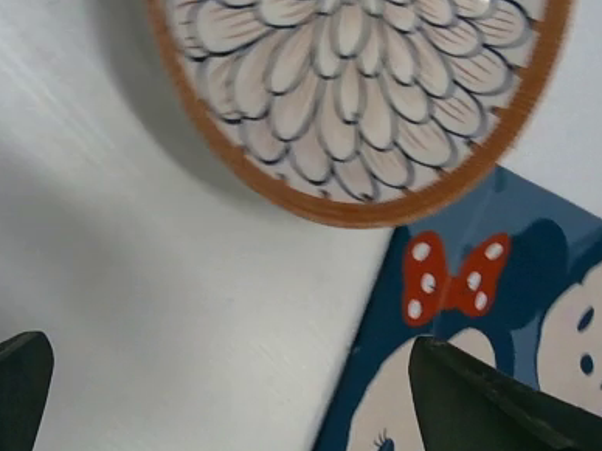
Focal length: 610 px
<question>From the point of view of a person staring straight into this camera, is the placemat at (x=512, y=275) toward their right or left?</question>
<answer>left</answer>
<question>If this photo were flipped horizontally, which side would the placemat at (x=512, y=275) be on, left or right?</question>
<answer>left</answer>
